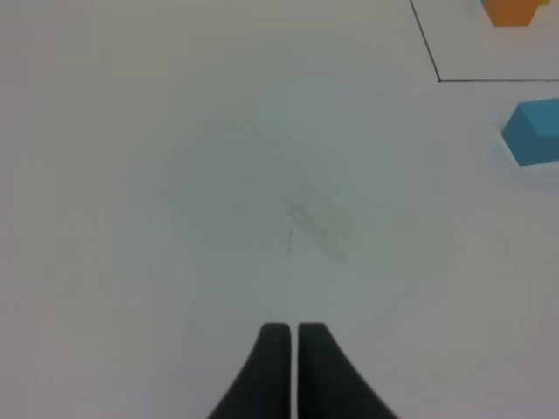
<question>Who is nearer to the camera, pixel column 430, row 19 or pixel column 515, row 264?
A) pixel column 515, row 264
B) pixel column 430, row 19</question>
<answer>A</answer>
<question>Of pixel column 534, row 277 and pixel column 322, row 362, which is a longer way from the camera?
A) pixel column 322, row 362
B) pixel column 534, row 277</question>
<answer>B</answer>
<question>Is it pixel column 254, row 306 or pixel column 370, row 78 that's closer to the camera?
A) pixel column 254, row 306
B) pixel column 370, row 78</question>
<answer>A</answer>
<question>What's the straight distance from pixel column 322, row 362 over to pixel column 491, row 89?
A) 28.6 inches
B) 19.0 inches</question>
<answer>B</answer>
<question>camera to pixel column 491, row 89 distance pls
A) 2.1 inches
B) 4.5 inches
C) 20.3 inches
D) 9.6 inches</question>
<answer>C</answer>
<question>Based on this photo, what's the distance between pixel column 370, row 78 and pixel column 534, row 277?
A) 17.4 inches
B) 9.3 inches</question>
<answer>B</answer>
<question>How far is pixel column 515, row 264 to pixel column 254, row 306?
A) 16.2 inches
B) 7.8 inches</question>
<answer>B</answer>
